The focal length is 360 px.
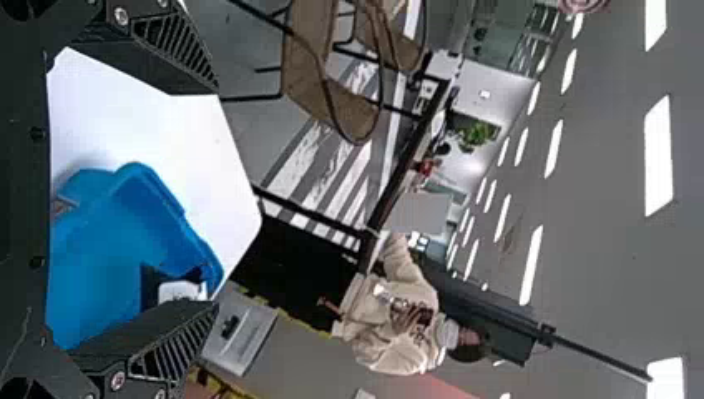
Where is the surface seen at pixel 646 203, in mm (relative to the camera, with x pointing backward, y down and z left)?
(-2880, 44, -2382)

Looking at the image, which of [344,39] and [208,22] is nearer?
[208,22]

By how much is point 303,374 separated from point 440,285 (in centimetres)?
115.9

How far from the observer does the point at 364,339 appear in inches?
64.35

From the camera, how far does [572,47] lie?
7666 millimetres

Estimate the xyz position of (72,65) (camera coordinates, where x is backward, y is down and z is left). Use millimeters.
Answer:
(-342, -128, 269)

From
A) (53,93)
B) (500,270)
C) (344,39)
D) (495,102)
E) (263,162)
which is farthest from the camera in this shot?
(495,102)

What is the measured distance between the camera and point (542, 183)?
5.955m

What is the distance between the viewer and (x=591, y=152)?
4543mm

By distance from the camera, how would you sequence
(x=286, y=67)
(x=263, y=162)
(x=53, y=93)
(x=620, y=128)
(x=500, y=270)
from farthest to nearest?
(x=500, y=270)
(x=620, y=128)
(x=263, y=162)
(x=286, y=67)
(x=53, y=93)

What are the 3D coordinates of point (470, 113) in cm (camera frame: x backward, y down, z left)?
(-991.6, -233.4, -326.7)

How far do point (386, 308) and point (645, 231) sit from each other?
8.215ft

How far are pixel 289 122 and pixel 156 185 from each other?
2.238 meters

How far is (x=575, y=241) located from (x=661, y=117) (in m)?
1.505

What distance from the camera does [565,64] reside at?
7702mm

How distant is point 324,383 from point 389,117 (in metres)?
4.261

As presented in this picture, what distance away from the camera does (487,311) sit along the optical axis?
1.881 m

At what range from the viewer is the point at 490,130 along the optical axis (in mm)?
9767

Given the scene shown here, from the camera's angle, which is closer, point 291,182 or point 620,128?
point 291,182

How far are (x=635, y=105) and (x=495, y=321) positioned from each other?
3497 mm

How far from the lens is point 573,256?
3.936 meters

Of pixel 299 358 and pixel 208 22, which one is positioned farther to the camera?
pixel 299 358

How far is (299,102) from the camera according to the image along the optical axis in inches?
59.73
